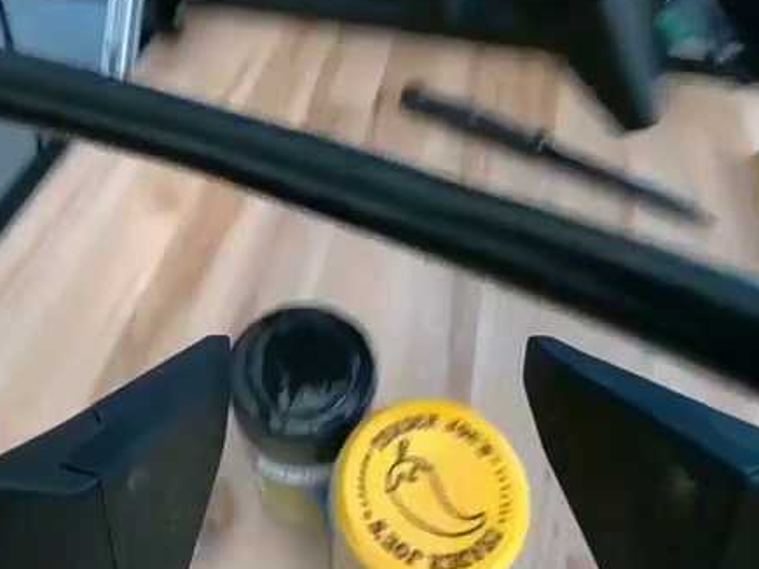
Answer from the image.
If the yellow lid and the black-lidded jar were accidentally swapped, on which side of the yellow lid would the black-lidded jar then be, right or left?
Right
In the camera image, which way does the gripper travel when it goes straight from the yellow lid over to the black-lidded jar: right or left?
Left
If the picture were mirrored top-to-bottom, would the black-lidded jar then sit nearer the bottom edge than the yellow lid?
Yes
